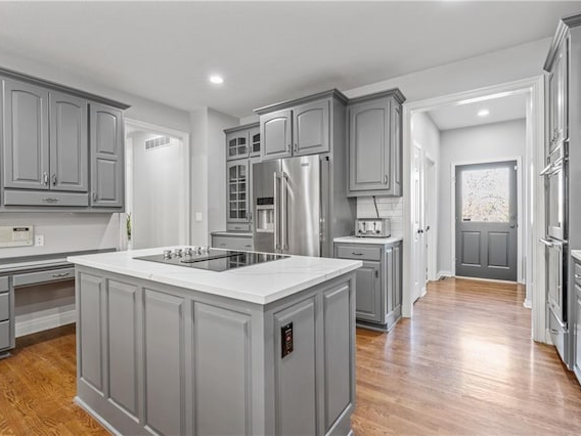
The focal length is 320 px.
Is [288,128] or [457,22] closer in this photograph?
[457,22]

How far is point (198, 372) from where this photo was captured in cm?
138

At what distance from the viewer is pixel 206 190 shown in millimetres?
4689

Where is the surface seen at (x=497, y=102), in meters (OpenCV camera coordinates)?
(2.91, -1.62, 4.34)

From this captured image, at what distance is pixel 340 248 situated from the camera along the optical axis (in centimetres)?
338

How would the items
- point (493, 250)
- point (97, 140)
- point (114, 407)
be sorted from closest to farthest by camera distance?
point (114, 407), point (97, 140), point (493, 250)

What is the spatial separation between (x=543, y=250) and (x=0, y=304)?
187 inches

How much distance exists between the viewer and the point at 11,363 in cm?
269

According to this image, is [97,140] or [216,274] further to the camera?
[97,140]

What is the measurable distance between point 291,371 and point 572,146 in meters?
2.35

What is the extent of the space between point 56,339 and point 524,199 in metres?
6.51

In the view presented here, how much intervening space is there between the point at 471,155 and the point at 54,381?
6.33 m

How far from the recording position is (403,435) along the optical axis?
5.57ft

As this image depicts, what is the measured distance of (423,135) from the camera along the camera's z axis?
4.55m

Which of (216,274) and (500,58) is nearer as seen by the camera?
(216,274)

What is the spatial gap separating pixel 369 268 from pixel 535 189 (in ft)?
5.72

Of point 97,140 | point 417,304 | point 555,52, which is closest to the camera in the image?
point 555,52

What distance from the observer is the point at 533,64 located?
9.37 feet

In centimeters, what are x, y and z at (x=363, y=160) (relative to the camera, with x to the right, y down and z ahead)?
(83, -65, 355)

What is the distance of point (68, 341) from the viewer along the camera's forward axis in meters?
3.15

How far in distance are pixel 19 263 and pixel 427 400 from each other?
353 centimetres

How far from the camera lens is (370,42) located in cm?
284

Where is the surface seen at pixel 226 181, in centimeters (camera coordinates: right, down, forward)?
(-100, -57, 500)
